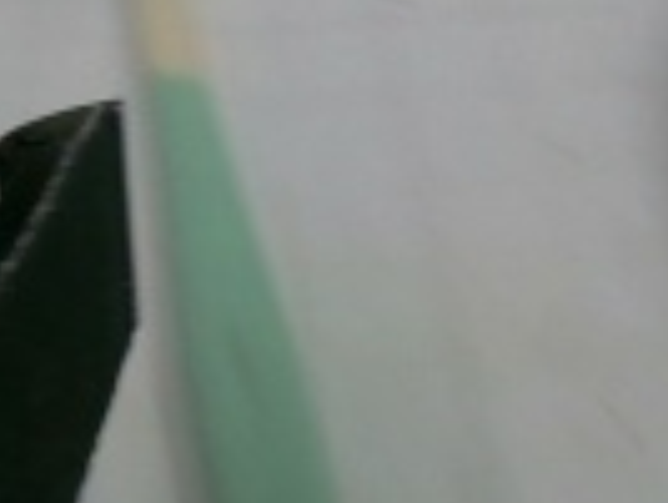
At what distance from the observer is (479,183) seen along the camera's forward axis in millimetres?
204

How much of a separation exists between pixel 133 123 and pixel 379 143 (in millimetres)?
47

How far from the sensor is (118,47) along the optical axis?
0.701 feet

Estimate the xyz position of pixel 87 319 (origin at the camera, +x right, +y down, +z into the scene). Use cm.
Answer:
(-2.0, 0.5, 9.0)

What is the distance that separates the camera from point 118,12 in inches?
8.62

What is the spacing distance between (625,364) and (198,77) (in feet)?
0.312

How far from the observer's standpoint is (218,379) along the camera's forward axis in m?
0.180

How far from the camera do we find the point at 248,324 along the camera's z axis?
18.5 centimetres

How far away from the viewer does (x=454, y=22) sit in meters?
0.224

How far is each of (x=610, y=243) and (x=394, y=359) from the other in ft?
0.154

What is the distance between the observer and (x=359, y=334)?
0.186 metres

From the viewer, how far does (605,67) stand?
0.724ft

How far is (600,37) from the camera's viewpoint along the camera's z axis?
0.225m

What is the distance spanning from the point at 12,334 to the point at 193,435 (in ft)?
0.335

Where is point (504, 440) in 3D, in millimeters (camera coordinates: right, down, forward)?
(27, 30, 178)

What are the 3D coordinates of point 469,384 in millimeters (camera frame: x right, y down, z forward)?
(22, 21, 183)
